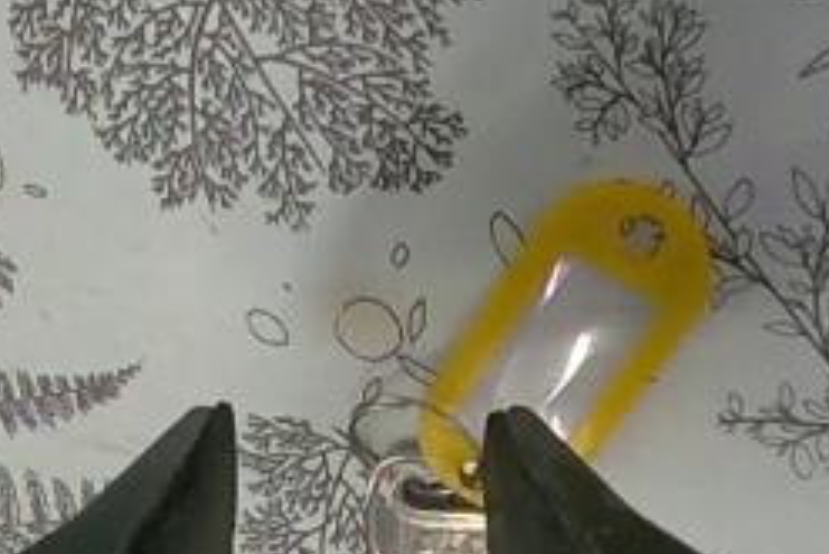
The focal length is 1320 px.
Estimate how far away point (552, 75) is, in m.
0.15
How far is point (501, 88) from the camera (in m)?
0.15
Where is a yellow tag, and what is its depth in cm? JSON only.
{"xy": [605, 287], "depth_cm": 15.9}
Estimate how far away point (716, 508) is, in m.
0.17
